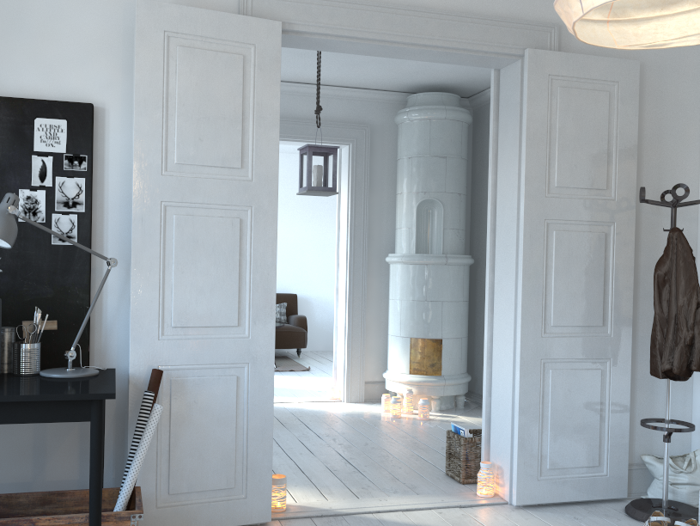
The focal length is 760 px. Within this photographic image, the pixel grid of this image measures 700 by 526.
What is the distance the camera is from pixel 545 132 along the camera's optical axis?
155 inches

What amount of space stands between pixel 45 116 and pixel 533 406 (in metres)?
2.72

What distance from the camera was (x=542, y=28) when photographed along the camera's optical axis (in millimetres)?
3986

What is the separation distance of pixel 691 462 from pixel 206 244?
9.18ft

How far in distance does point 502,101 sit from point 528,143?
0.38 m

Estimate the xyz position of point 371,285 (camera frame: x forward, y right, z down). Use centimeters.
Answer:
(696, 19, 21)

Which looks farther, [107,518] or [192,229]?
[192,229]

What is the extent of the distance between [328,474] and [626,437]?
5.47ft

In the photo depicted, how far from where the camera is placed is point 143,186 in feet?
10.7

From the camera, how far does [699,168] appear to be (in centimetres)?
432

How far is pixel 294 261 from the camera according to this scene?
10815mm

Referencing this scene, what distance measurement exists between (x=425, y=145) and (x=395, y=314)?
1476mm

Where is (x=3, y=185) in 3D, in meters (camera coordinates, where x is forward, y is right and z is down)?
(3.20, -1.47, -0.33)

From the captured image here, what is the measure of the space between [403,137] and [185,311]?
3784mm

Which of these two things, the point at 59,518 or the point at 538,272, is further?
the point at 538,272

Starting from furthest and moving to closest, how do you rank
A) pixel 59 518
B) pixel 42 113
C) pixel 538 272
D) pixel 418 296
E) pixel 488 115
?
pixel 488 115
pixel 418 296
pixel 538 272
pixel 42 113
pixel 59 518

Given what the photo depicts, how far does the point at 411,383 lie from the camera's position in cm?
646

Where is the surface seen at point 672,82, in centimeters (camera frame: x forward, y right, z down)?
(427, 177, -99)

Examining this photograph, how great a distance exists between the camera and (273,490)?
3.70 meters

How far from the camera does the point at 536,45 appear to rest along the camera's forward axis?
3975mm

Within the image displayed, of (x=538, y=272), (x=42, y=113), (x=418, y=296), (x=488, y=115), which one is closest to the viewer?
(x=42, y=113)

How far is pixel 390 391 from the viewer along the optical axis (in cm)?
689

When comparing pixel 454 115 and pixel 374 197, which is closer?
pixel 454 115
